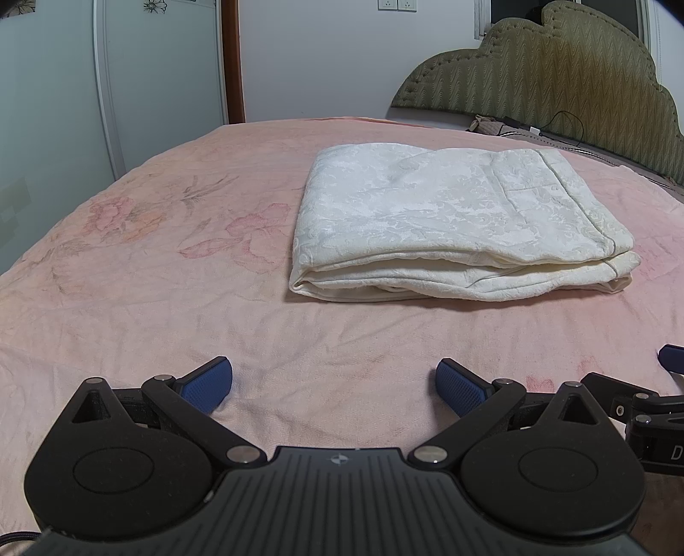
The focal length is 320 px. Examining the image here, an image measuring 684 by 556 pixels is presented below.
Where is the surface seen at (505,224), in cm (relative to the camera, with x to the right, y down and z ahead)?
(12.3, -4.8, 21.1)

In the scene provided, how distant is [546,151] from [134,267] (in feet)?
1.463

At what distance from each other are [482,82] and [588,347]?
1307 mm

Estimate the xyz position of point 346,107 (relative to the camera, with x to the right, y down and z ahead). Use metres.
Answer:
(0.031, -0.780, 1.211)

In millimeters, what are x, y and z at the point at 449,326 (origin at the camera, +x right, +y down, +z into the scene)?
(59, 20, 165)

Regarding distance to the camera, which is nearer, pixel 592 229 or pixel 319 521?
pixel 319 521

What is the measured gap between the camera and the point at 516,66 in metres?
0.934

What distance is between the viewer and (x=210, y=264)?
7.93 inches

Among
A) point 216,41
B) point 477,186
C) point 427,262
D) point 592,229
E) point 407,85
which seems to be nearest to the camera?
point 427,262

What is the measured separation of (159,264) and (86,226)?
0.128 metres

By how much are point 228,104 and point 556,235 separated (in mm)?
1332

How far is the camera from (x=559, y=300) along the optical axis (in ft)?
0.600

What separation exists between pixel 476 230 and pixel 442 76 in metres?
1.228

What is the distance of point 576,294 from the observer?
18.8 cm

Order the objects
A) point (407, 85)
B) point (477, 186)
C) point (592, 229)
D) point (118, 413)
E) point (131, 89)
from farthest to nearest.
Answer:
1. point (407, 85)
2. point (131, 89)
3. point (477, 186)
4. point (592, 229)
5. point (118, 413)

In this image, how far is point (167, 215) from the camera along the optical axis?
25.7 cm

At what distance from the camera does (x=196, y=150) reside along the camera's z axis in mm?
416

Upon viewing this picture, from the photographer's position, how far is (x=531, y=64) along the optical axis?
0.908 meters

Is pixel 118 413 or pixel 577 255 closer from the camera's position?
pixel 118 413

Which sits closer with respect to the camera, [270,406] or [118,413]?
[118,413]

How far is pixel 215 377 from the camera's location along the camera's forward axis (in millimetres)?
118

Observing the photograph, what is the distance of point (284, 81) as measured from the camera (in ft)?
3.795

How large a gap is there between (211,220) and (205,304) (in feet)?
0.347
